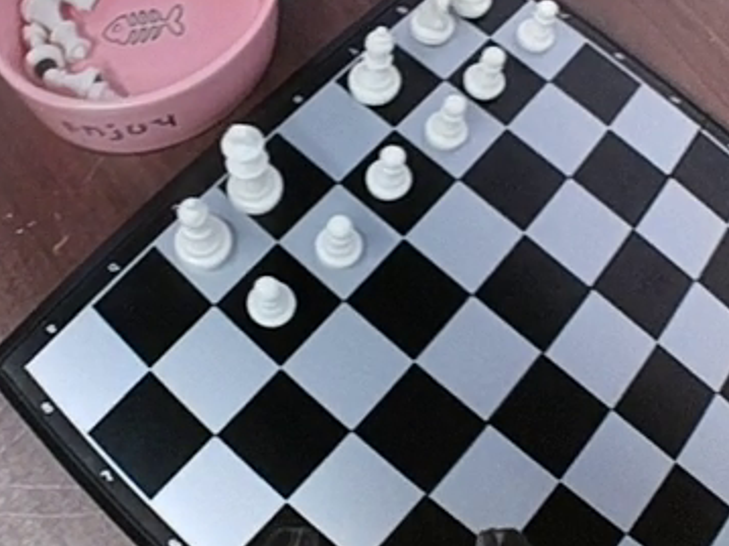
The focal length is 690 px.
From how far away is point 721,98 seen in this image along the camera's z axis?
29.6 centimetres

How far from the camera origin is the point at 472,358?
0.763 ft

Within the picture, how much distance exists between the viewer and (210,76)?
237mm

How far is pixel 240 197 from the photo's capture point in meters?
0.24

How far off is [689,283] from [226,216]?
0.18 meters

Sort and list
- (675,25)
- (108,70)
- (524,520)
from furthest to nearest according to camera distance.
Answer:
(675,25) → (108,70) → (524,520)

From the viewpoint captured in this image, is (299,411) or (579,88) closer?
(299,411)

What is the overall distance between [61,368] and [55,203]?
73 mm

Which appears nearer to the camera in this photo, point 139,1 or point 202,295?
point 202,295

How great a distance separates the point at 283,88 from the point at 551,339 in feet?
0.46

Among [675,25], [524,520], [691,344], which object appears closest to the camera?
[524,520]

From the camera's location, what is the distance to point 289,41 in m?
0.29

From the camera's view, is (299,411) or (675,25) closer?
(299,411)

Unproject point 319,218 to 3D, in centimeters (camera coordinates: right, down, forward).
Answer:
(-1.6, -2.0, 24.6)

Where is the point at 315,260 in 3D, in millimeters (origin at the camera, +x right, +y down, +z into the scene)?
(-17, -4, 241)

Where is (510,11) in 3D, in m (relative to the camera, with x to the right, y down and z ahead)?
(0.064, -0.114, 0.281)

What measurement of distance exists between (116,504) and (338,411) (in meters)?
0.08

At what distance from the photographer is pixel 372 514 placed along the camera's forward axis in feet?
0.70

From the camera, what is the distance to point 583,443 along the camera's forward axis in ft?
0.74

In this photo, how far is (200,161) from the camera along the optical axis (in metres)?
0.25

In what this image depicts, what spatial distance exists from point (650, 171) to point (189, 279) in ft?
0.60

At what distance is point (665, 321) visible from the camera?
240mm

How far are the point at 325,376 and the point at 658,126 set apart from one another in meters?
0.17
